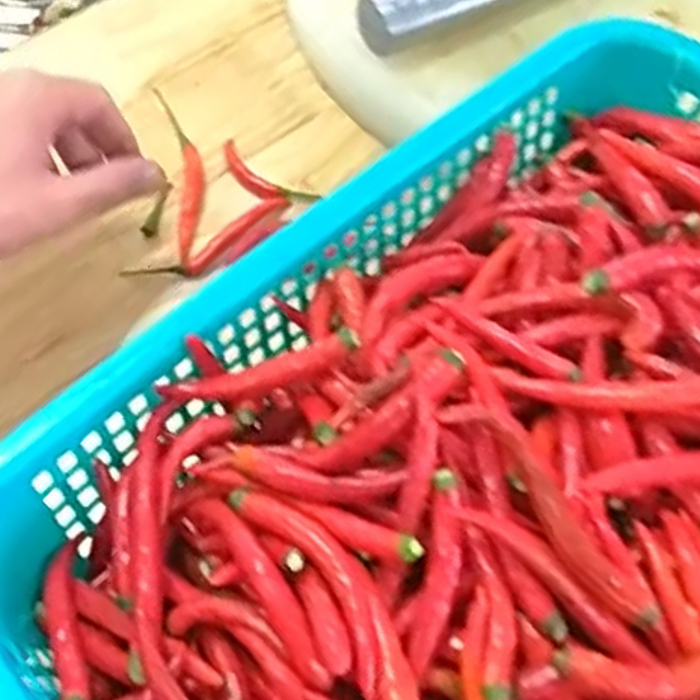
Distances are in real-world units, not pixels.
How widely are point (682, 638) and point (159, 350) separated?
7.56 inches

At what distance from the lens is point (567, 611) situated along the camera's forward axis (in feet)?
0.988

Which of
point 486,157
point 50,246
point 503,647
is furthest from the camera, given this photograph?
point 50,246

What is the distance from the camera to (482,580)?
30.6 centimetres

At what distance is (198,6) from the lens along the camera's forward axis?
571 mm

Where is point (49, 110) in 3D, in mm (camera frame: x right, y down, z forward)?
(-129, -103, 389)

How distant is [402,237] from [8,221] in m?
0.168

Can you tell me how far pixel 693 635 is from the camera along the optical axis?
30.0 centimetres

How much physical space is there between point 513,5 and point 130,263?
0.253 meters

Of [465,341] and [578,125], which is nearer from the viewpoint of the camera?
[465,341]

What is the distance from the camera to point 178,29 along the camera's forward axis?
1.847 ft

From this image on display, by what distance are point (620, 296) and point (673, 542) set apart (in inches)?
3.30

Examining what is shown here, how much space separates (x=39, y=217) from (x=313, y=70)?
22.7cm

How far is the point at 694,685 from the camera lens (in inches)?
11.40

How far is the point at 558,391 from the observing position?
12.93 inches

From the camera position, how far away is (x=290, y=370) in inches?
13.46

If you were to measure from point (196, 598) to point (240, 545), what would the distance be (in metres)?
0.028

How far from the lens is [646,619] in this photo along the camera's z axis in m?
0.293

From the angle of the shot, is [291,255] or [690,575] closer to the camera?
[690,575]

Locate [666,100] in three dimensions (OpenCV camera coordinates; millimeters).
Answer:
(142, -113, 436)

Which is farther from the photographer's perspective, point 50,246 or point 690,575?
point 50,246

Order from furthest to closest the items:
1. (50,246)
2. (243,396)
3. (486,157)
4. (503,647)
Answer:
(50,246)
(486,157)
(243,396)
(503,647)

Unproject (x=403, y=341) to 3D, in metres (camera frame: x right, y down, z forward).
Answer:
(0.019, -0.003, 0.349)
